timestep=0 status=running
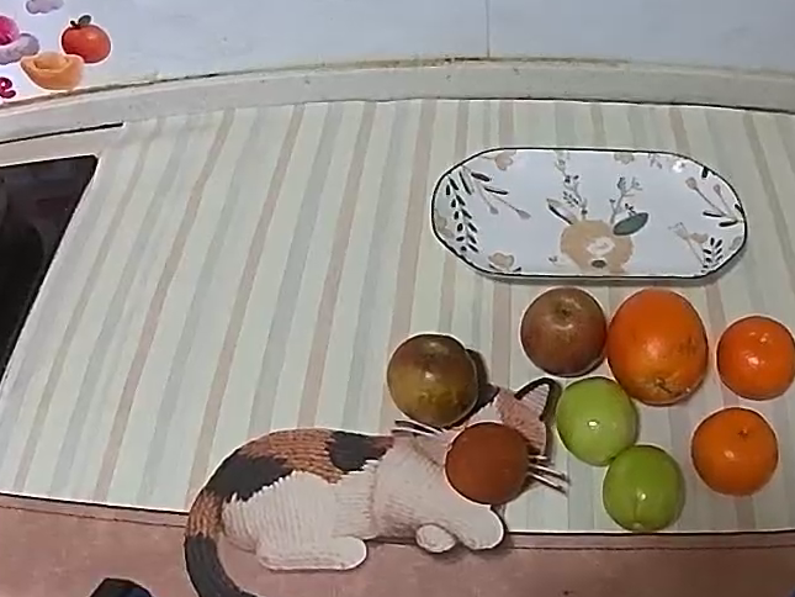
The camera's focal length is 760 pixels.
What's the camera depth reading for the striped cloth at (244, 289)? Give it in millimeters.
645 millimetres.
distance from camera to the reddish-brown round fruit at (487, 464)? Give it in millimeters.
505 millimetres.
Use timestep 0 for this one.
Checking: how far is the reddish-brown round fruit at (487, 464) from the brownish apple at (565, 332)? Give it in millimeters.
113 millimetres.
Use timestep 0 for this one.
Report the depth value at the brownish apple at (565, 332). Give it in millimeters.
543 millimetres.
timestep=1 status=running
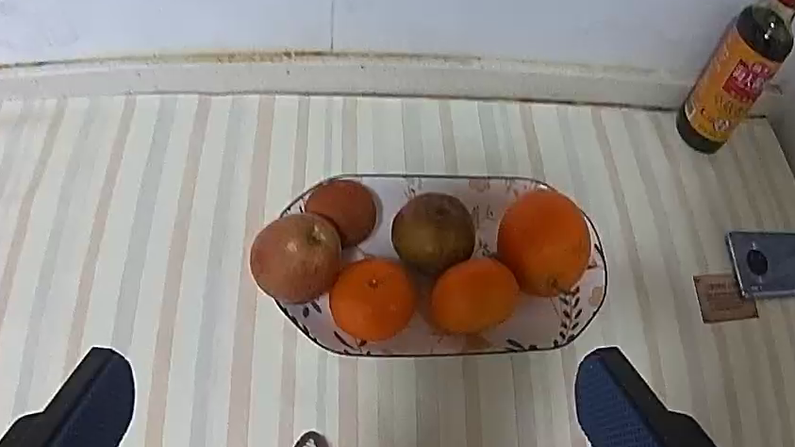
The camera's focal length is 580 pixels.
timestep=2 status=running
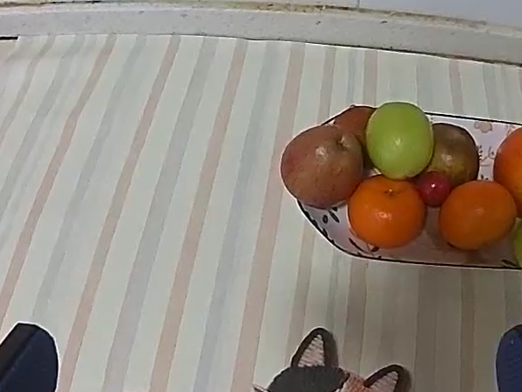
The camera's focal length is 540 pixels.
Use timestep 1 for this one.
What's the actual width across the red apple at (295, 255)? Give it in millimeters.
66 millimetres.
